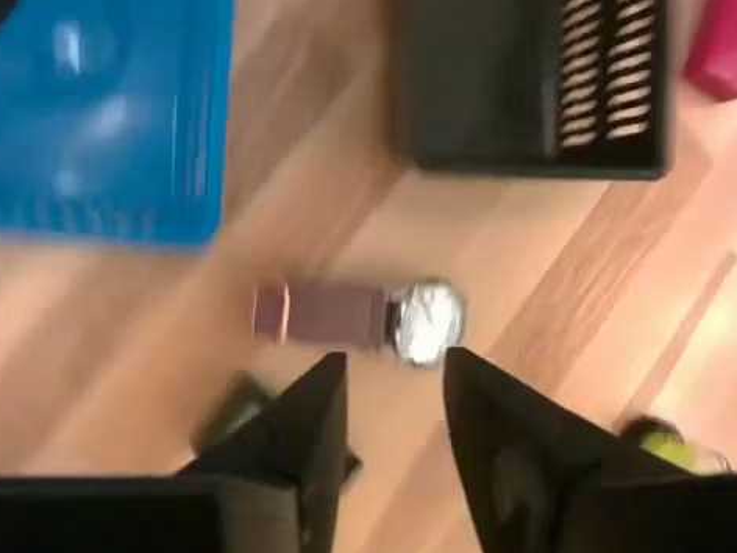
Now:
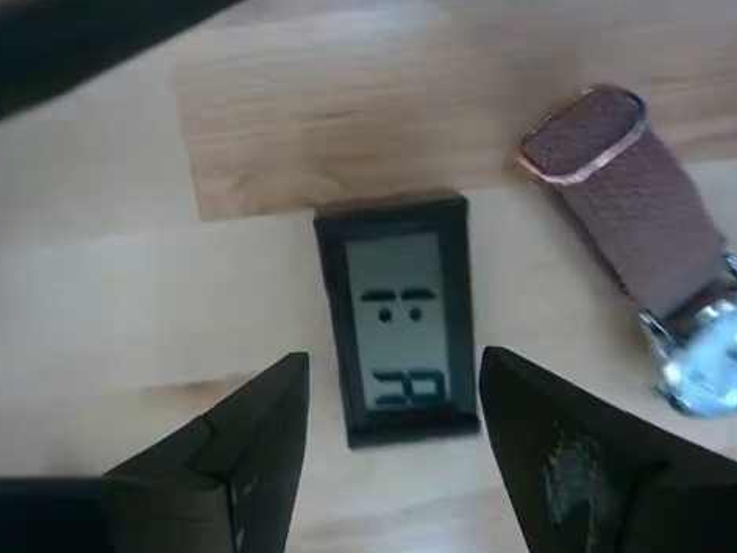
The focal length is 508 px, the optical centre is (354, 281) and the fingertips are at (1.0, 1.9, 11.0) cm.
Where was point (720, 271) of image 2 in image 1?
[387, 294]
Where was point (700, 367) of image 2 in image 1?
[416, 338]
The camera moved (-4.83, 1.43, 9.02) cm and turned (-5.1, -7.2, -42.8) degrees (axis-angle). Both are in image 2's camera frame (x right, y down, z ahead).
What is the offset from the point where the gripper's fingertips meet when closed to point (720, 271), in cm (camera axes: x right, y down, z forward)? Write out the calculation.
In image 1: (387, 294)
Lens distortion: small
Corrected for the turn = (387, 294) rotated by (5.1, 7.2, 42.8) degrees = (444, 295)
Parallax in x = 444 − 720 = -276 px
Pixels from centre = 444 − 354 = 90 px
Depth = (focal length × move right − pixels from centre × move ahead) ÷ parallax = (508 × (-4.83) − 90 × 9.02) ÷ (-276) = (-2453.64 − 811.8) ÷ (-276) = -3265.44 ÷ (-276) = 11.8 cm
Right of the camera = (x − centre x) × depth ÷ focal length = (720 − 354) × 11.8 ÷ 508 = 8.5 cm
Down from the camera = (y − centre y) × depth ÷ focal length = (271 − 281) × 11.8 ÷ 508 = -0.2 cm
Offset = (right, down, depth) − fingertips = (8.5, -0.2, 11.8) − (1.0, 1.9, 11.0) = (7.5, -2.1, 0.8) cm
Between the fingers? no
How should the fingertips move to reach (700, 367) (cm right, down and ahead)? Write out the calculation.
In image 1: (416, 338)
Lens distortion: small
Corrected for the turn = (416, 338) rotated by (5.1, 7.2, 42.8) degrees = (435, 347)
Parallax in x = 435 − 700 = -265 px
Pixels from centre = 435 − 354 = 81 px
Depth = (focal length × move right − pixels from centre × move ahead) ÷ parallax = (508 × (-4.83) − 81 × 9.02) ÷ (-265) = (-2453.64 − 730.62) ÷ (-265) = -3184.26 ÷ (-265) = 12.0 cm
Right of the camera = (x − centre x) × depth ÷ focal length = (700 − 354) × 12.0 ÷ 508 = 8.2 cm
Down from the camera = (y − centre y) × depth ÷ focal length = (367 − 281) × 12.0 ÷ 508 = 2.0 cm
Offset = (right, down, depth) − fingertips = (8.2, 2.0, 12.0) − (1.0, 1.9, 11.0) = (7.2, 0.1, 1.0) cm
Between the fingers? no
